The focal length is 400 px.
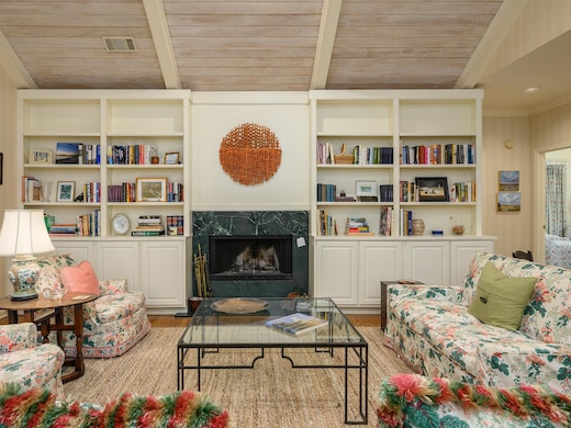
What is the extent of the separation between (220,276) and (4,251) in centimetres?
241

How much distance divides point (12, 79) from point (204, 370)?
149 inches

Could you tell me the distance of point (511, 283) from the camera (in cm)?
265

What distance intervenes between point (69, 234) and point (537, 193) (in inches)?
241

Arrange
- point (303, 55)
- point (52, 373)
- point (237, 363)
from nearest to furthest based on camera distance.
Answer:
point (52, 373), point (237, 363), point (303, 55)

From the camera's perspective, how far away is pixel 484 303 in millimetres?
2761

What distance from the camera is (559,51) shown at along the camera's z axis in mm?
3711

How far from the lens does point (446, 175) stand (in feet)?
16.5

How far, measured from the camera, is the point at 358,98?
4.62 m

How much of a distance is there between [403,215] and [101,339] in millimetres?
3394

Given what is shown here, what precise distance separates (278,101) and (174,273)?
2.32 meters

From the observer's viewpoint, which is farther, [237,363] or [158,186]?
[158,186]

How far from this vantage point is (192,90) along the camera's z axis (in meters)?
4.65

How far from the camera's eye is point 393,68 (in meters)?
4.48

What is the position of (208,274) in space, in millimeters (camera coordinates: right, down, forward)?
(-909, 710, 4672)

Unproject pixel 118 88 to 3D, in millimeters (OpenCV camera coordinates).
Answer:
(-1948, -1462, 4562)

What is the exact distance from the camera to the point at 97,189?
177 inches

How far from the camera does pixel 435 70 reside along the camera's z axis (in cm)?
455

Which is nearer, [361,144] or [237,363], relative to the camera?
[237,363]

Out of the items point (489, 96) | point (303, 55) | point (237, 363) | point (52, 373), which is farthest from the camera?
point (489, 96)

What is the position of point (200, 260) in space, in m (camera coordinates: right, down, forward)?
(-0.99, 0.54, 4.64)

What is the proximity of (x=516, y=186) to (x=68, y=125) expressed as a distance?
19.8 feet

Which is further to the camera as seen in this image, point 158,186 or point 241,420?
point 158,186
